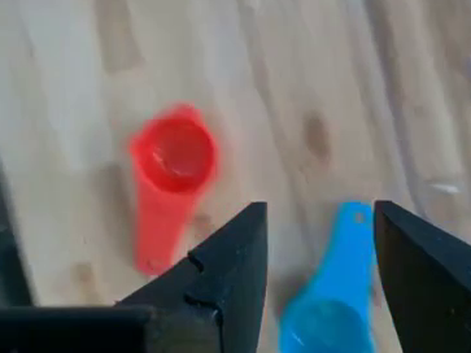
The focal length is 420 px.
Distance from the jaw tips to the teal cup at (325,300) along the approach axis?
15.1 cm
